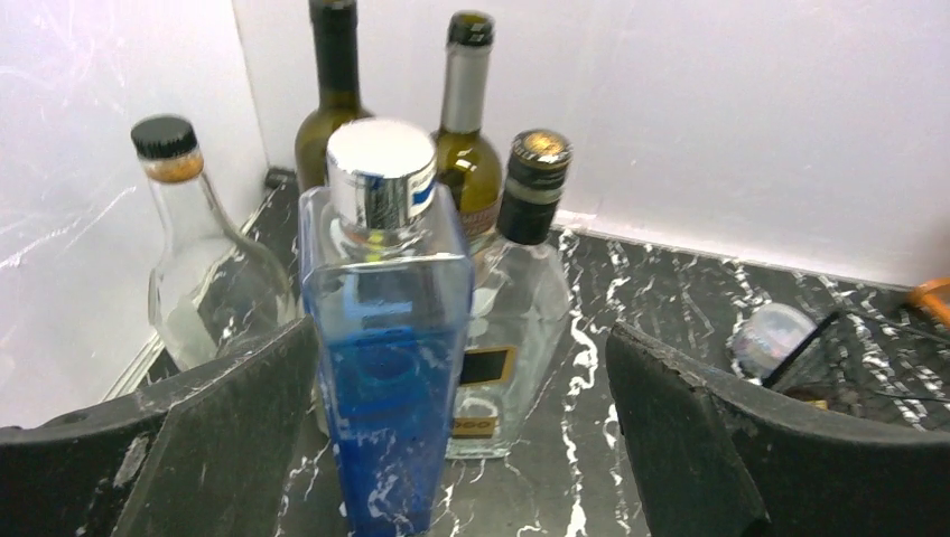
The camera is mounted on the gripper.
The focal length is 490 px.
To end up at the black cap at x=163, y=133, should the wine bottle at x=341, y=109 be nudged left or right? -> left
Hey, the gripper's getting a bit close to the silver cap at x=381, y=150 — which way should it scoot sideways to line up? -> left
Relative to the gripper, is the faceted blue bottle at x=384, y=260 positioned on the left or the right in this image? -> left
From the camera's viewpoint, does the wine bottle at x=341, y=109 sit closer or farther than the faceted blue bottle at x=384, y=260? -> farther
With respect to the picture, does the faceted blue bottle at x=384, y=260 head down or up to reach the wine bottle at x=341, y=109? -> up
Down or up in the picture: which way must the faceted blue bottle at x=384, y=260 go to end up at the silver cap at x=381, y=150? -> up
